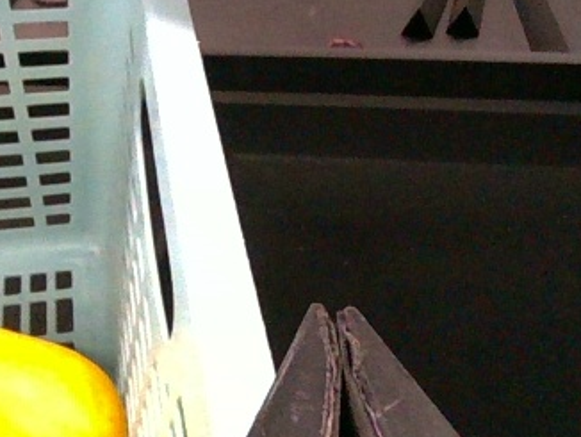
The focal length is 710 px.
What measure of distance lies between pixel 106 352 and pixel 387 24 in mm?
840

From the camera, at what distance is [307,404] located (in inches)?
3.07

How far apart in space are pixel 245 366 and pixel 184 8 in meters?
0.149

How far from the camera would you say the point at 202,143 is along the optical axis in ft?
0.695

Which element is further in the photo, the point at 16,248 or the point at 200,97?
the point at 16,248

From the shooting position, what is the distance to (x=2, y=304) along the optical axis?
0.384 meters

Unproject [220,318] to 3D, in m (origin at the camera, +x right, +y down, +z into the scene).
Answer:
(-0.017, 0.024, 0.172)

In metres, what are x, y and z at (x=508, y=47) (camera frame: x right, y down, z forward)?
(0.313, -0.246, 1.011)

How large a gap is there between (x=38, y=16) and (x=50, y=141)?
0.234 feet

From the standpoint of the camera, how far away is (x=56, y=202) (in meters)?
0.398

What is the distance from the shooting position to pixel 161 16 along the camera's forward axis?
25.1 centimetres

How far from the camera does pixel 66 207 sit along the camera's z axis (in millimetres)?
391

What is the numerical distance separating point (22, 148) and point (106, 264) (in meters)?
0.082

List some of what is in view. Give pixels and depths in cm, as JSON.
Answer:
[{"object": "basket wall", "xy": [195, 272], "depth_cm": 18.0}, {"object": "mango", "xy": [9, 416], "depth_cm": 29.6}]

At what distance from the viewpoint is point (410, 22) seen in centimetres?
106.2

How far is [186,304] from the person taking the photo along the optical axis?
17.9 centimetres

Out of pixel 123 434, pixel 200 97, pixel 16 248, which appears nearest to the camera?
pixel 200 97
